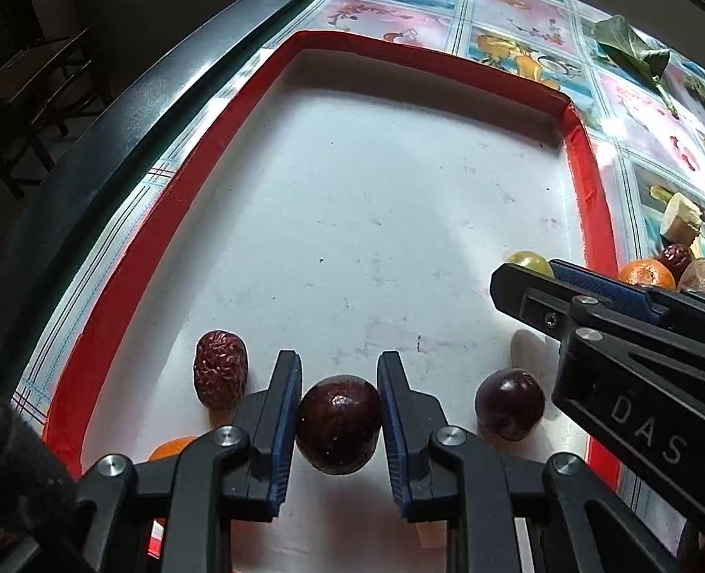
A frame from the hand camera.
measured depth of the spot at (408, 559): 115 mm
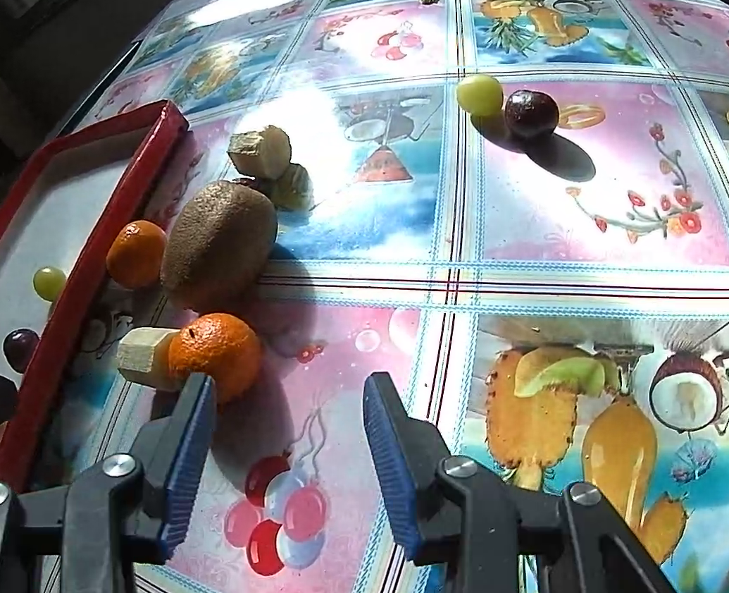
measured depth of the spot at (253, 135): 210 mm
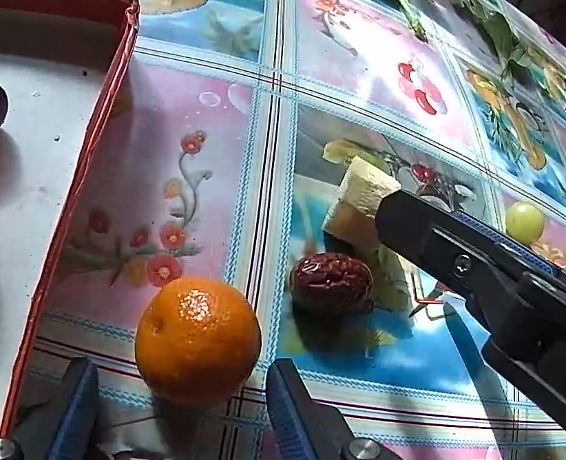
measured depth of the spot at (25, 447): 66 mm
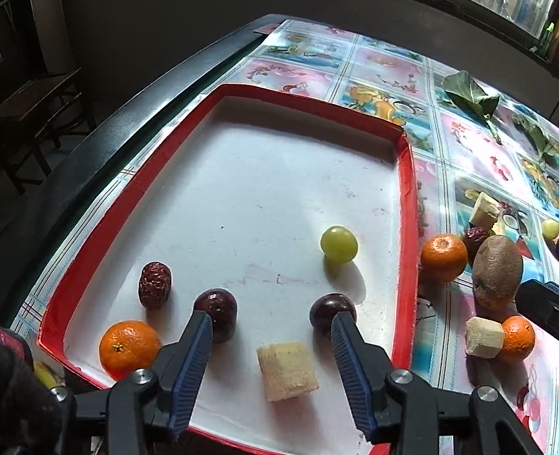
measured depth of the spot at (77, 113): 1373 mm
